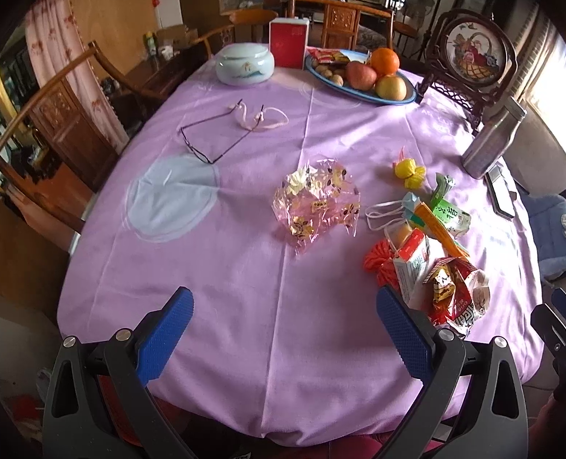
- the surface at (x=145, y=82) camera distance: 1159 mm
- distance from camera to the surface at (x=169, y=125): 362 mm
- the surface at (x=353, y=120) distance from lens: 382 mm
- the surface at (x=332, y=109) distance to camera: 402 mm
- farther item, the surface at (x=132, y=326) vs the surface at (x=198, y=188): the surface at (x=198, y=188)
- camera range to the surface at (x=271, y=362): 210 mm
